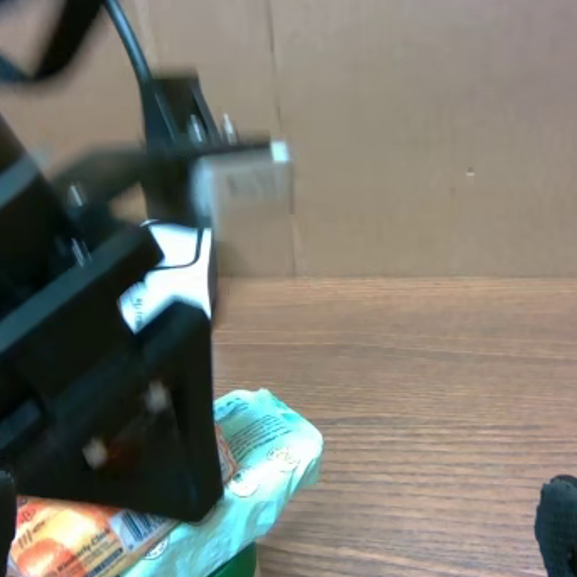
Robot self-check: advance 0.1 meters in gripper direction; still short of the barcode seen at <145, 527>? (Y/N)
N
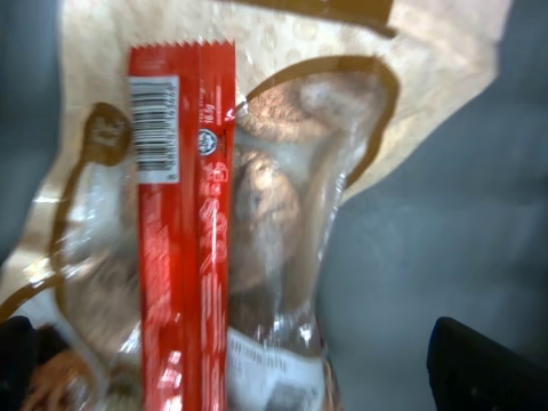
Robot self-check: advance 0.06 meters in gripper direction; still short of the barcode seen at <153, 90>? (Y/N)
N
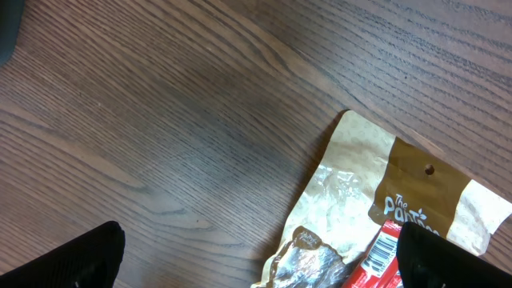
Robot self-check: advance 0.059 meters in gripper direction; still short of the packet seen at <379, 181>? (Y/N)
Y
